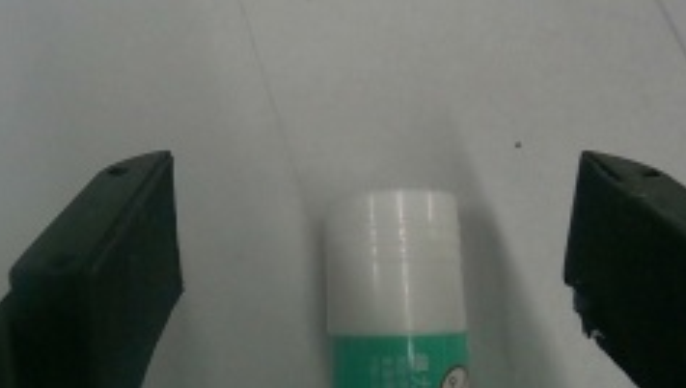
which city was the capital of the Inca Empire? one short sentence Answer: The capital of the Inca Empire was Cusco.
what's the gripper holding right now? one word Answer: Nothing
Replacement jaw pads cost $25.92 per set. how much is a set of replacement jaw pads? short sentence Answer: A set costs $25.92.
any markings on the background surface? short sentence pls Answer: It has a few thin, faint lines and a small dark speck.
Based on this photo, what's the distance between the glue stick at (x=403, y=357) and the point at (x=195, y=235)? Answer: about 5.6 cm
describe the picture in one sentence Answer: A cylindrical object with a white top and a green label sits on a pale surface between two open black gripper jaws.
